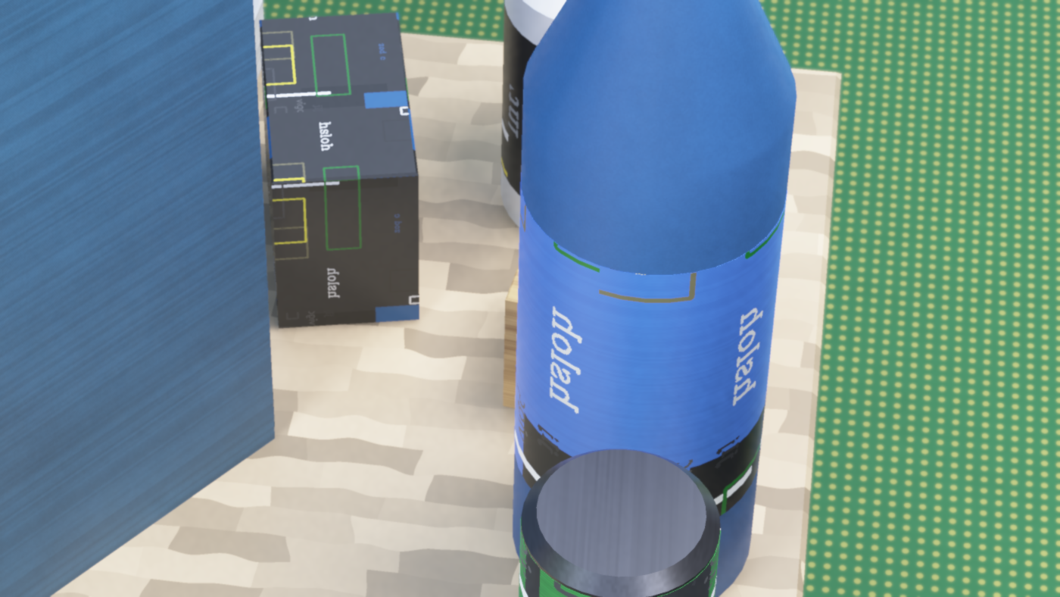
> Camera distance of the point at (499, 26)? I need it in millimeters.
Roughly 2211 millimetres.
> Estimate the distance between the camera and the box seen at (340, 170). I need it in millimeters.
Roughly 1051 millimetres.
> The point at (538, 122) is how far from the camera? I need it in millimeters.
Roughly 890 millimetres.
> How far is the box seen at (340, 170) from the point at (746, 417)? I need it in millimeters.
Roughly 171 millimetres.
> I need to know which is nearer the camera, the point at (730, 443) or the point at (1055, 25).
The point at (730, 443).
